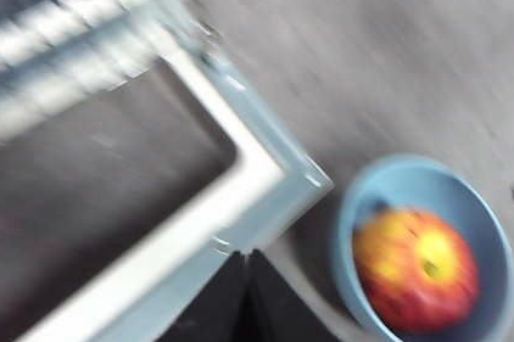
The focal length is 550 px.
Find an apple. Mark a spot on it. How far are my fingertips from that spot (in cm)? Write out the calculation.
Where the fingertips would meet: pixel (252, 264), depth ≈ 12.3 cm
Apple: pixel (415, 265), depth ≈ 32.1 cm
Ahead = object depth − fingertip depth = 32.1 − 12.3 = 19.8 cm
Right of the fingertips ≈ 9.6 cm
Down from the fingertips ≈ 4.8 cm
Distance = √(ahead² + right² + down²) = √(19.8² + 9.6² + 4.8²) = 22.5 cm
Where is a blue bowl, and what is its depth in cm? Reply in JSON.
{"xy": [400, 180], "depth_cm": 37.2}
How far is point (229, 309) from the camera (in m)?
0.095
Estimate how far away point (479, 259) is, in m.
0.367
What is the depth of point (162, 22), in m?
0.384
